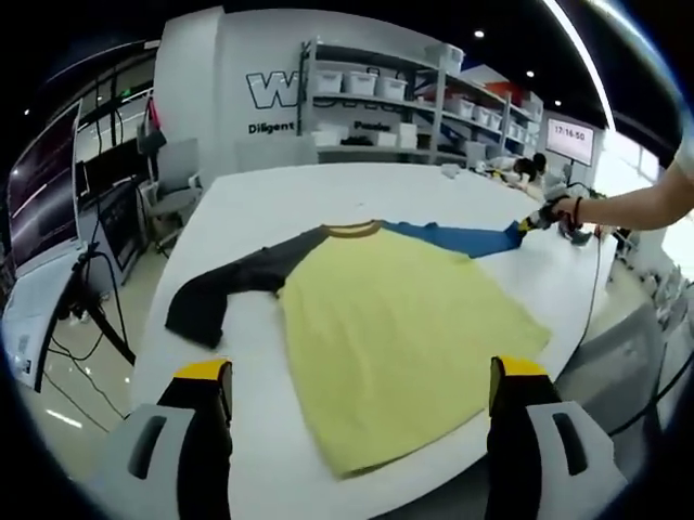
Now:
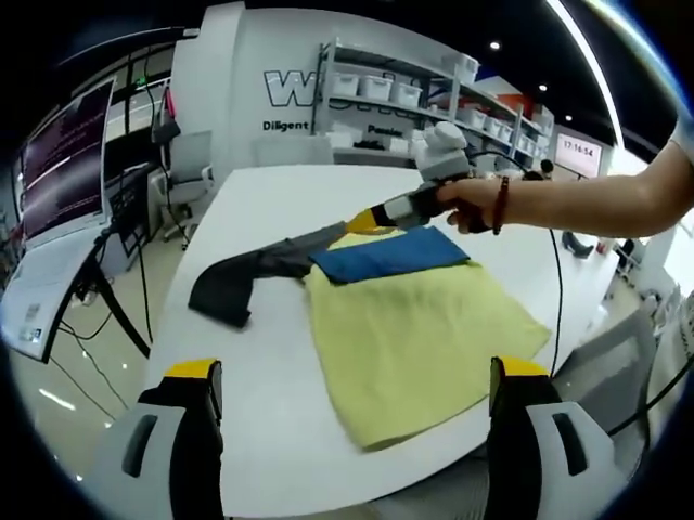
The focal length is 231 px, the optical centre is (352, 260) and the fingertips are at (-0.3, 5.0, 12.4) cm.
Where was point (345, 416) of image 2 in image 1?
[321, 441]
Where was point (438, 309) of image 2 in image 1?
[426, 316]
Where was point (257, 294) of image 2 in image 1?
[230, 312]
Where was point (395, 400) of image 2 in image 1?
[376, 421]
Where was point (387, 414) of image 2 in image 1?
[368, 437]
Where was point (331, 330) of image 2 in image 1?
[307, 347]
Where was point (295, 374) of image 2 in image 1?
[268, 396]
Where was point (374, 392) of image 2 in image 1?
[354, 414]
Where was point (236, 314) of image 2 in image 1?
[210, 334]
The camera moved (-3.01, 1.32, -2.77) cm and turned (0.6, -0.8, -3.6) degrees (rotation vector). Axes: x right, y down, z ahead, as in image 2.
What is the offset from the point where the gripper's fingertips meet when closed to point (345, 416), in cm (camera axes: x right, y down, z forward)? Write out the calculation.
In image 1: (321, 441)
Lens distortion: too large to triangulate
Depth ≈ 18.9 cm
Right of the camera ≈ -0.7 cm
Down from the camera ≈ 15.4 cm
Offset = (right, down, depth) − fingertips = (-0.7, 15.4, 18.9) − (-0.3, 5.0, 12.4) = (-0.4, 10.4, 6.5) cm
If I closed now, would that point be between the fingertips? no
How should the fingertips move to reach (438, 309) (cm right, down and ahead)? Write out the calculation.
In image 1: (426, 316)
Lens distortion: small
Corrected for the turn = (426, 316) rotated by (-0.6, 0.8, 3.6) degrees = (426, 324)
Disparity in y = 324 − 309 = 15 px
Pixels from centre = 324 − 260 = 64 px
Depth = (focal length × move down − pixels from centre × move ahead) / disparity = (231 × 1.32 − 64 × (-2.77)) / 15 = (304.92 − (-177.28)) / 15 = 482.2 / 15 = 32.1 cm
Right of the camera ≈ 12.9 cm
Down from the camera ≈ 7.3 cm
Offset = (right, down, depth) − fingertips = (12.9, 7.3, 32.1) − (-0.3, 5.0, 12.4) = (13.2, 2.3, 19.7) cm
If I closed now, would that point be between the fingertips? no
